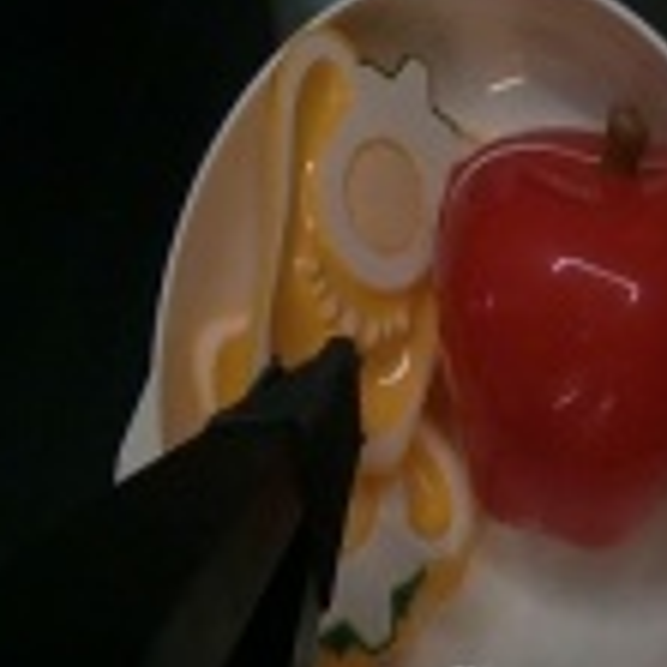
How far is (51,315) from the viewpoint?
27.4cm

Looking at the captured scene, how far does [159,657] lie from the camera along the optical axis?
0.080 m

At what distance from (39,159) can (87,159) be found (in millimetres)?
16

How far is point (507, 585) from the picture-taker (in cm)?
18.0

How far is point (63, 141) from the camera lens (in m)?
0.277

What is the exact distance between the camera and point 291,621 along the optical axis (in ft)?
0.399

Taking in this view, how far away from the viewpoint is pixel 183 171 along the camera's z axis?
0.261 metres

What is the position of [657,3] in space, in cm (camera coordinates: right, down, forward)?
(7.1, -5.5, 19.7)

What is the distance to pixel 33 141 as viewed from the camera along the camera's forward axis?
281mm

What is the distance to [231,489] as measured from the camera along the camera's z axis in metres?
0.103

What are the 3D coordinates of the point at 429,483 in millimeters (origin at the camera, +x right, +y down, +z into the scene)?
(18, 20, 173)
